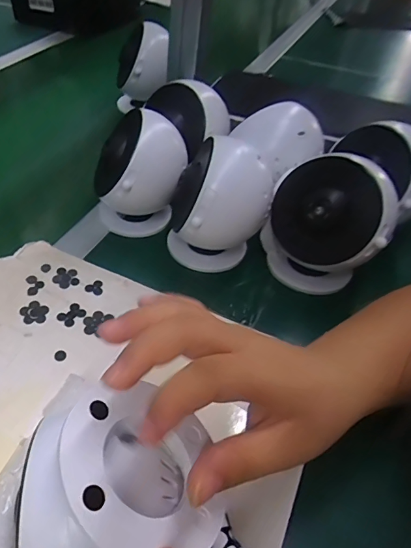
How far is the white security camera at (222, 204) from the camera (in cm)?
43.1
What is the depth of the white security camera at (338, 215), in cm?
41.1
